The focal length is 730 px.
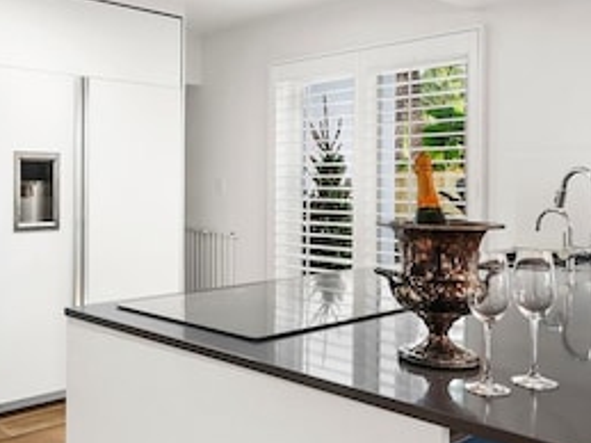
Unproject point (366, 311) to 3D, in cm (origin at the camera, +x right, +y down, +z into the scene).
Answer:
(17, 23, 193)

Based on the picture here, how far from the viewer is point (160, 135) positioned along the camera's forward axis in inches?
170

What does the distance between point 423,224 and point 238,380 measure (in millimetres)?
458

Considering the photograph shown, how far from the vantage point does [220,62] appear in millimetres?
5291

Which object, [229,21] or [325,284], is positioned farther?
[229,21]

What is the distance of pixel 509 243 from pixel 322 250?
1165mm

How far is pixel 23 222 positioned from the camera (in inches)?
144

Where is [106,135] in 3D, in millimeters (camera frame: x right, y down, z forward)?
(-1076, -484, 4009)

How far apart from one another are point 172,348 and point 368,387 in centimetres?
50

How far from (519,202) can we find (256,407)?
2.77 meters

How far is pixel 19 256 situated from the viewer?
3632 millimetres

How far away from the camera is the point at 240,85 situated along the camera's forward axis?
515 cm

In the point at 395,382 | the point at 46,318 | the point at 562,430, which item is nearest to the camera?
the point at 562,430

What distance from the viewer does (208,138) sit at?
5.38 metres

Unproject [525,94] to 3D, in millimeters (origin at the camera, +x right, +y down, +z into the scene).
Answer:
(1118, -627, 3816)

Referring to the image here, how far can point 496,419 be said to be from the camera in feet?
3.58

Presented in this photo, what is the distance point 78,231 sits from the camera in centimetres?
388

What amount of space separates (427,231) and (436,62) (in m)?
2.97

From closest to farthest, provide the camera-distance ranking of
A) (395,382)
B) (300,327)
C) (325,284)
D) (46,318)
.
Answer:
1. (395,382)
2. (300,327)
3. (325,284)
4. (46,318)

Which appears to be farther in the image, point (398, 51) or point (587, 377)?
point (398, 51)

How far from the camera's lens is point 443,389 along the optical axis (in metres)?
1.24

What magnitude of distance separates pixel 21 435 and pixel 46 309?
67cm
